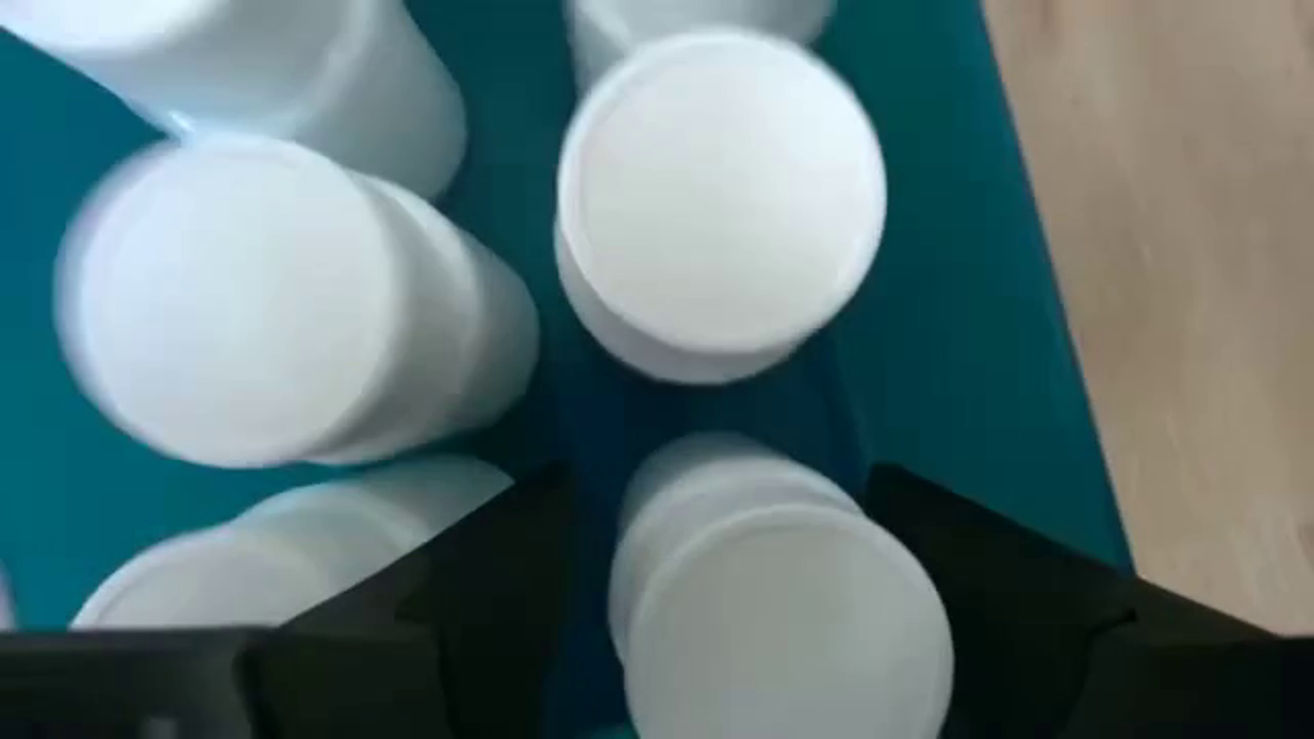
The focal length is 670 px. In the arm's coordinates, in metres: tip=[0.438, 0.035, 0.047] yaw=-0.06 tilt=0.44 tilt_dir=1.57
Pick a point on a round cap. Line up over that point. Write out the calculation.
Round cap: pixel (723, 171)
Spot straight below the gripper: (724, 492)
Error right in the picture: about -0.002 m
Error up in the picture: about 0.037 m
Picture right, in the arm's axes = (cos(yaw), sin(yaw)) = (cos(-0.06), sin(-0.06)) = (0.998, -0.060)
Picture up, in the arm's axes = (-sin(yaw), cos(yaw)) = (0.060, 0.998)
Move = error right * picture right + error up * picture up = -0.002 * (0.998, -0.060) + 0.037 * (0.060, 0.998) = (0.000, 0.037) m
Target = tip + move = (0.438, 0.035) + (0.000, 0.037) = (0.438, 0.072) m
Distance to move = sqrt(0.000^2 + 0.037^2) = 0.037 m
Lined up before moving (within 0.02 m)? 0.037 >= 0.02, so no
